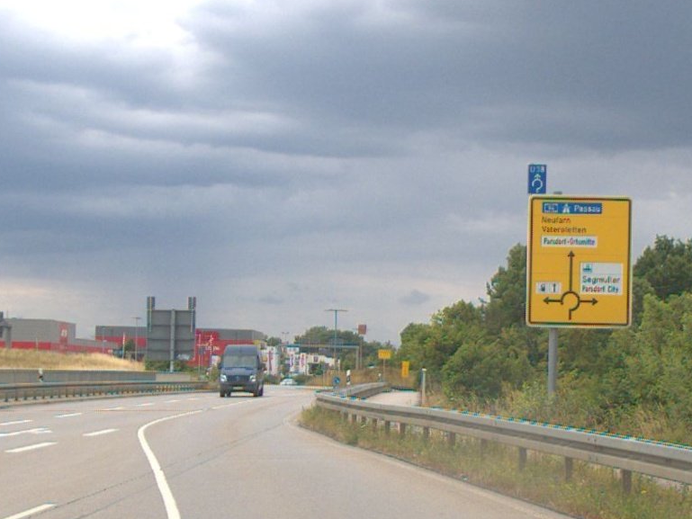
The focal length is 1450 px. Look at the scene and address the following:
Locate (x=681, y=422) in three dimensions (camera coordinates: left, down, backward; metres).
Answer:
(-5.48, 2.53, -23.63)

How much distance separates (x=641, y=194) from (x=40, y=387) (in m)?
31.8

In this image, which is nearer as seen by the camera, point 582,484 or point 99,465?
point 582,484

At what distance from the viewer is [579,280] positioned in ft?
106

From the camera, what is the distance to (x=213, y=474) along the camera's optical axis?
19.9m

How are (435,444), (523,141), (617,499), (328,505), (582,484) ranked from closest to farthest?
(617,499) < (328,505) < (582,484) < (435,444) < (523,141)

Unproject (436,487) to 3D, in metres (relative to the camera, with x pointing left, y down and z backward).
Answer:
(-1.13, 2.69, -17.88)

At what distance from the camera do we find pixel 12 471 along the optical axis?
20.3 m

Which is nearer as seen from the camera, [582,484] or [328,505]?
[328,505]

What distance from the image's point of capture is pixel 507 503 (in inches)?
623

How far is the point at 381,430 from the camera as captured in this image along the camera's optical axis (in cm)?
3009

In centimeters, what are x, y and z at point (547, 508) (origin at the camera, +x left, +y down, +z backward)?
(-214, 252, -1531)

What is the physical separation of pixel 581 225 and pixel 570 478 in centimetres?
1551

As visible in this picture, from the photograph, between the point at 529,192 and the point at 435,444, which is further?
the point at 529,192

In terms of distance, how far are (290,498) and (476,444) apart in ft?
25.7

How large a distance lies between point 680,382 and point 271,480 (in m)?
9.81

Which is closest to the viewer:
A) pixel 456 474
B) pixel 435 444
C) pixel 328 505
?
pixel 328 505

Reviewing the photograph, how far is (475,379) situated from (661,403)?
1065 centimetres

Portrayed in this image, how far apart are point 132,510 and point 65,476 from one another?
4.81 metres

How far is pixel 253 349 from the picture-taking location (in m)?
75.9

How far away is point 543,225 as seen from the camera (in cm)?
3247

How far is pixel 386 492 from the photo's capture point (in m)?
17.0

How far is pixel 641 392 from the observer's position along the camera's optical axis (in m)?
28.0
